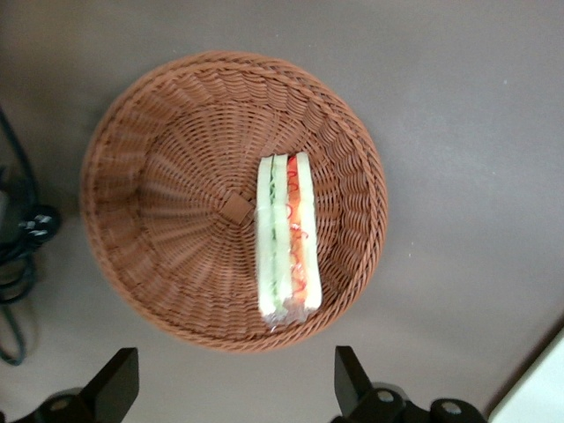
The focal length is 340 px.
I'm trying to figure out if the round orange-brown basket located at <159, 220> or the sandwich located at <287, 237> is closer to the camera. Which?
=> The sandwich.
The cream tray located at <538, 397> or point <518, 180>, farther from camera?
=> The cream tray located at <538, 397>.
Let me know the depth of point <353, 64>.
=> About 0.330 m.
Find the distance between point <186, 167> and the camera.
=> About 0.347 m.
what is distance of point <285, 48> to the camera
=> About 0.329 m.
